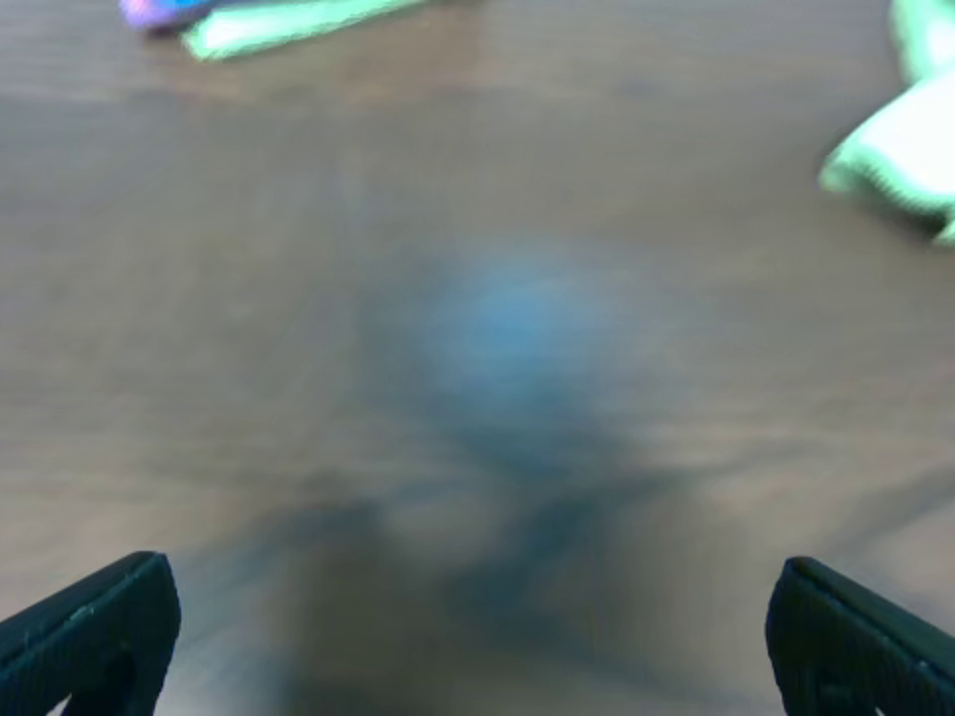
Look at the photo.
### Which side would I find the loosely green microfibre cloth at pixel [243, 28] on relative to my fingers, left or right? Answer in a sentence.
For alignment with the loosely green microfibre cloth at pixel [243, 28], the direction of travel is left.

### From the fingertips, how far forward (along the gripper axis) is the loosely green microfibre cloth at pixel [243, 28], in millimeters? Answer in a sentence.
Looking down the gripper's axis, the fingertips are behind the loosely green microfibre cloth at pixel [243, 28] by 258 mm.

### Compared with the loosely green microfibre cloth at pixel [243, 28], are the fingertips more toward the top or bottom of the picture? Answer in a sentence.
The fingertips are closer to the bottom edge than the loosely green microfibre cloth at pixel [243, 28].

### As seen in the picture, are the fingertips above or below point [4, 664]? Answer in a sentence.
In the picture, the fingertips are above point [4, 664].

